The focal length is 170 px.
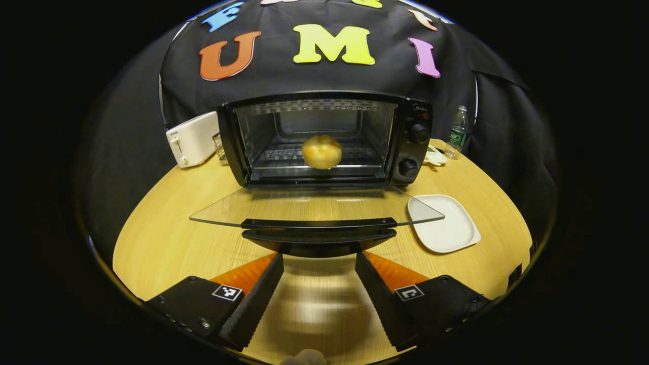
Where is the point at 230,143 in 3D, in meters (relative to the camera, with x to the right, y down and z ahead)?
(-0.145, -0.076, 0.218)

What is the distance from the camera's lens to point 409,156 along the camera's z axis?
22.6cm

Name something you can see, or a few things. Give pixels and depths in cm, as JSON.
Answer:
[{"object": "door", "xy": [317, 208], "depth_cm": 25.8}]

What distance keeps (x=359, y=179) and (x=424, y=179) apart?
17.2 cm

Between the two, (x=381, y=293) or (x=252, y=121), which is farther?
(x=252, y=121)

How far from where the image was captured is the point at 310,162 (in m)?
0.241

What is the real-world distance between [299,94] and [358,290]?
282 mm

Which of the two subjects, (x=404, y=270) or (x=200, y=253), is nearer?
(x=404, y=270)

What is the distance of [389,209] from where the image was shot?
0.248 m

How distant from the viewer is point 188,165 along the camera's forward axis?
13.94 inches

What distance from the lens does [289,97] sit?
178 millimetres

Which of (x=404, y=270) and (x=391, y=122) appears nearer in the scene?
(x=404, y=270)

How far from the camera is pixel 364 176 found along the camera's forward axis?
0.263m

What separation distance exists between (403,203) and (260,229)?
0.781 feet

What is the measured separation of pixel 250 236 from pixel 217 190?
9.99 inches

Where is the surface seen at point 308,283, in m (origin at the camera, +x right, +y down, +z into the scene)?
(-0.017, 0.130, 0.158)

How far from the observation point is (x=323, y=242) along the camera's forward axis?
0.348 feet

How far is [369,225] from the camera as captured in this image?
4.29 inches
